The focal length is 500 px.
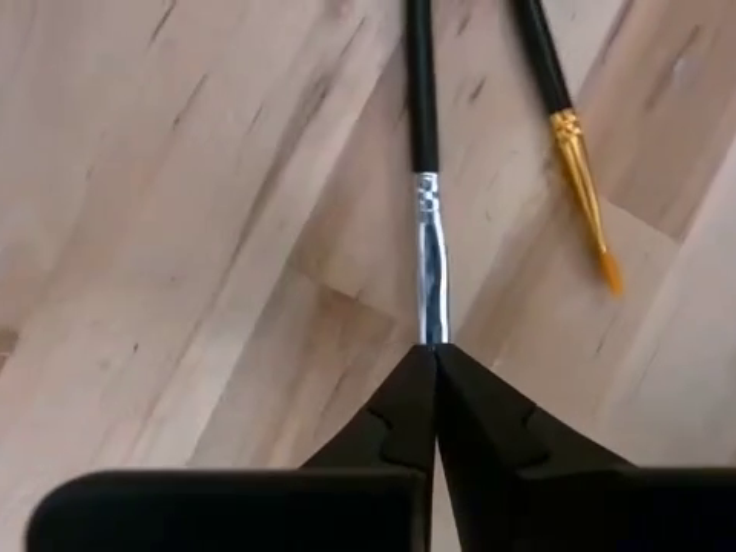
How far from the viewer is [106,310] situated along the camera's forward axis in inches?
4.36

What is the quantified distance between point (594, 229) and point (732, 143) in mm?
45

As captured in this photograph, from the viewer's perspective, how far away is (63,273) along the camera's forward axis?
0.109 metres

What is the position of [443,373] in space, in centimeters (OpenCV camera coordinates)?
(1.4, 1.7, 8.8)

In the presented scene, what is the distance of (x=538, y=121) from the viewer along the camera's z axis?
117 millimetres

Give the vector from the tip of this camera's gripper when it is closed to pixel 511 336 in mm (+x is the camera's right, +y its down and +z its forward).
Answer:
(19, -4, 12)

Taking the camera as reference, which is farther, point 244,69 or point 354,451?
point 244,69

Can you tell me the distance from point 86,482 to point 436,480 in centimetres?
10.0

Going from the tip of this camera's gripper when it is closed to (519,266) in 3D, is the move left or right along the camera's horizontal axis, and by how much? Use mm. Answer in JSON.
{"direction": "right", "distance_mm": 21}

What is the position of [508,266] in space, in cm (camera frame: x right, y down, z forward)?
(3.4, -0.2, 11.9)

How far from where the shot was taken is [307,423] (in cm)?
11.7

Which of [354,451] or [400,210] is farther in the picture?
[400,210]

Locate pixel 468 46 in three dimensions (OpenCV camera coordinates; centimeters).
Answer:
(2.4, -5.3, 11.4)

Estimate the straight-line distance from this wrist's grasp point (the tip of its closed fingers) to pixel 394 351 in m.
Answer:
0.014

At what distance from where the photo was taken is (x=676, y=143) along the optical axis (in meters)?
0.121

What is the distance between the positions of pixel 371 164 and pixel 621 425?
0.304 feet

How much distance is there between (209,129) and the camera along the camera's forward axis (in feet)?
0.361

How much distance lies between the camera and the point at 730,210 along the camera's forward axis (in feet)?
0.407

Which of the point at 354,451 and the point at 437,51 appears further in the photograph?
the point at 437,51

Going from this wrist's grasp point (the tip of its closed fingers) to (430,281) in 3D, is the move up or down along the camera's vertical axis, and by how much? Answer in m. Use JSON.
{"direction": "up", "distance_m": 0.017}

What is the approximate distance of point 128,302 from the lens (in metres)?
0.111

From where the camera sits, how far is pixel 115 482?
3.5 centimetres

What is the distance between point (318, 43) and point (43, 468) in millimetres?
112

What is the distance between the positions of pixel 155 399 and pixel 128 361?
0.010m

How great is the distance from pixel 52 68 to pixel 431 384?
0.330 feet
